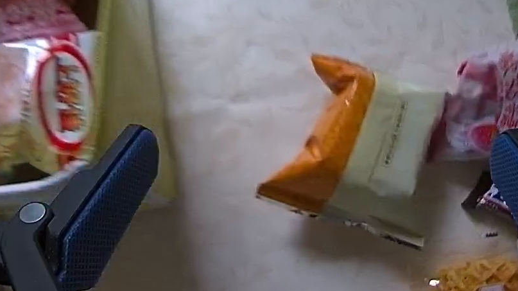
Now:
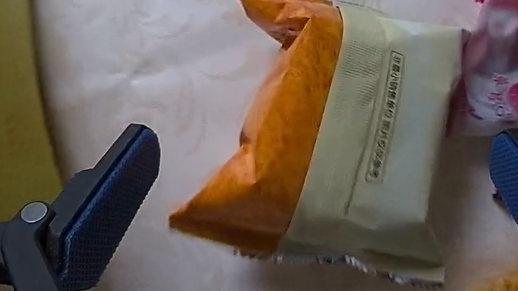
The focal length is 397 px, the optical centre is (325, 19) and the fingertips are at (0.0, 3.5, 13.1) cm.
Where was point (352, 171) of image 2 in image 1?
[372, 163]
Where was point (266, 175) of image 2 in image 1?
[326, 158]
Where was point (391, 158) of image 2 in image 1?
[394, 158]
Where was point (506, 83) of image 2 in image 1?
[470, 126]
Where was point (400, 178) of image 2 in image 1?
[401, 166]
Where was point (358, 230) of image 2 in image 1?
[373, 195]
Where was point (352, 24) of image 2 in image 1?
[380, 82]
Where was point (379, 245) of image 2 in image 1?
[384, 214]
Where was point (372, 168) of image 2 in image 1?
[385, 159]
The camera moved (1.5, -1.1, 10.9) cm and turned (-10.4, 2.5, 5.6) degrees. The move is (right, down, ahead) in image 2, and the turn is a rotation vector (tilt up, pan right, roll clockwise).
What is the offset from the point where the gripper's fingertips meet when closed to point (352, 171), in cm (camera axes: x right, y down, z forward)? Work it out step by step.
In image 1: (372, 163)
Lens distortion: small
Without the rotation = (372, 163) rotated by (10.4, -2.5, -5.6) degrees = (362, 81)
Shift in y = 81 - 171 = -90 px
Pixels from centre = 81 - 19 = 62 px
Depth = (focal length * move down - pixels from centre * move ahead) / shift = (397 * (-1.1) - 62 * 10.9) / (-90) = (-436.7 - 675.8) / (-90) = -1112.5 / (-90) = 12.4 cm
Right of the camera: about 0.9 cm
Down from the camera: about 5.0 cm
From the fingertips = (right, down, depth) - fingertips = (0.9, 5.0, 12.4) - (0.0, 3.5, 13.1) = (0.9, 1.5, -0.7) cm
If I closed now, would that point be between the fingertips? maybe
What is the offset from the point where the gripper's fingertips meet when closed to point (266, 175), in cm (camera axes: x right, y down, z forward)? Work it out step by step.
In image 1: (326, 158)
Lens distortion: large, but it has little effect on this depth
Without the rotation = (326, 158) rotated by (10.4, -2.5, -5.6) degrees = (319, 81)
Shift in y = 81 - 175 = -94 px
Pixels from centre = 81 - 19 = 62 px
Depth = (focal length * move down - pixels from centre * move ahead) / shift = (397 * (-1.1) - 62 * 10.9) / (-94) = (-436.7 - 675.8) / (-94) = -1112.5 / (-94) = 11.8 cm
Right of the camera: about -1.9 cm
Down from the camera: about 5.0 cm
From the fingertips = (right, down, depth) - fingertips = (-1.9, 5.0, 11.8) - (0.0, 3.5, 13.1) = (-1.9, 1.5, -1.3) cm
If I closed now, would that point be between the fingertips? maybe
